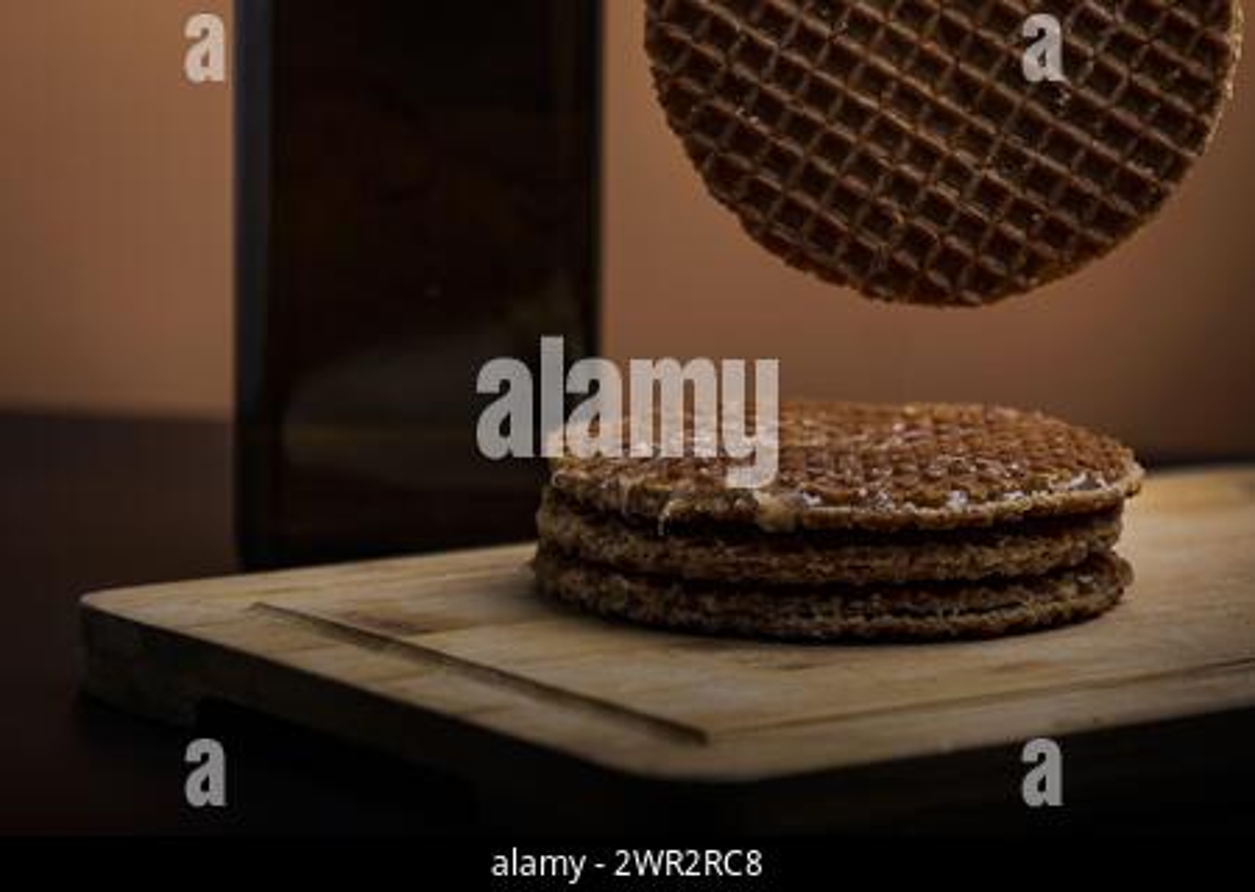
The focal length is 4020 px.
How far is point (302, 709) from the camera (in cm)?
62.6
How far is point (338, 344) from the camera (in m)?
0.76
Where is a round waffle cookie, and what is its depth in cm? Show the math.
Pixel: (838, 606)
Edge pixels: (542, 589), (1111, 606)
Span in the image = sqrt((1111 - 542)^2 + (606 - 589)^2) = 569 px
True span ≈ 9.2 cm
Distance = focal length * true span / span in the image = 4020 * 9.2 / 569 = 65.0 cm
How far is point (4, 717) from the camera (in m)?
0.64
